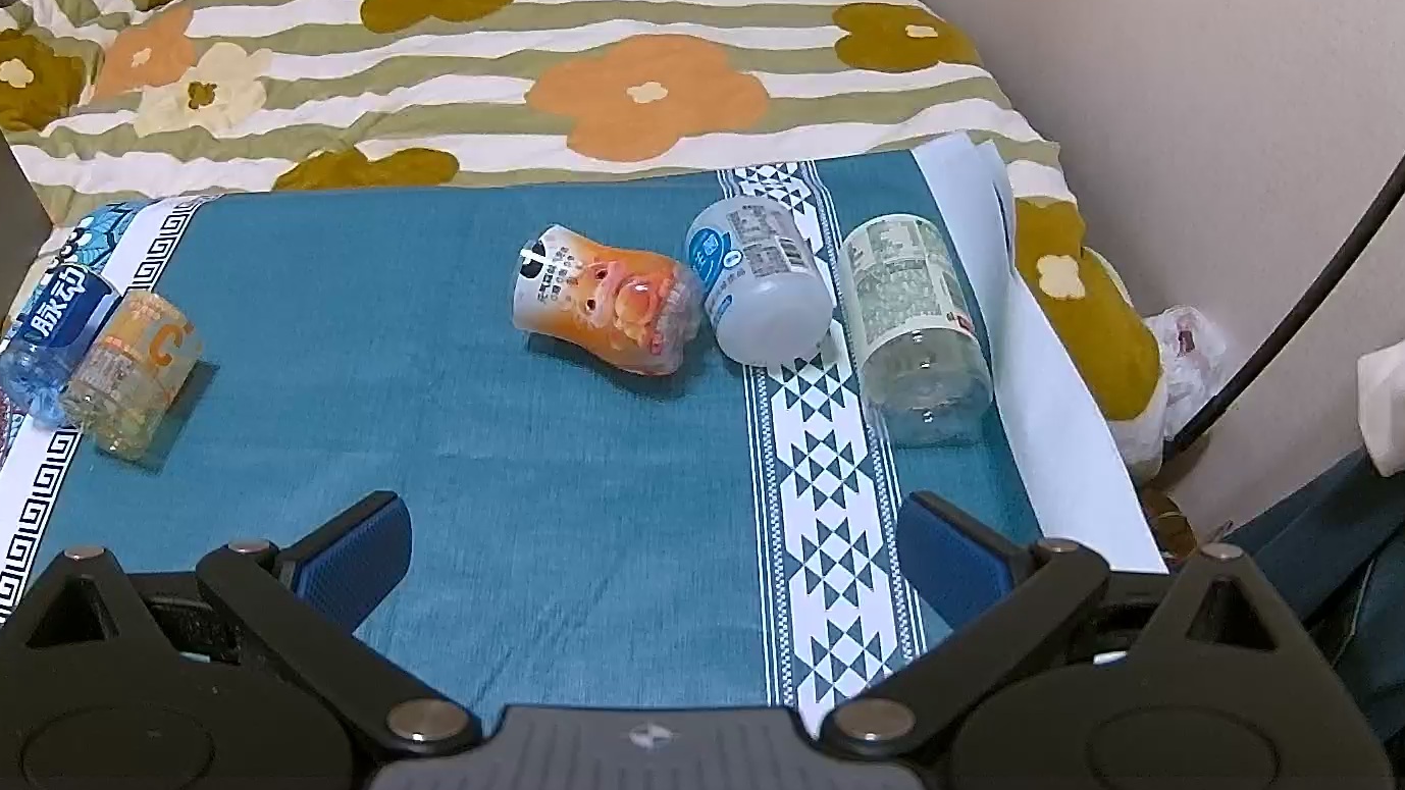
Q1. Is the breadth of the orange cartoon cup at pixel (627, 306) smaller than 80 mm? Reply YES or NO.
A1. YES

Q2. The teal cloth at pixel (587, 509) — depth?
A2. I'd say 345 mm.

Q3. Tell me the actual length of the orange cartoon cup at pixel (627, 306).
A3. About 94 mm, I think.

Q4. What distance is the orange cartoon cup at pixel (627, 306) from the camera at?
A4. The camera is 359 mm from the orange cartoon cup at pixel (627, 306).

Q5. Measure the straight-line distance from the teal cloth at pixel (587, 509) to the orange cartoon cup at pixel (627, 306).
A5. Around 97 mm, point to point.

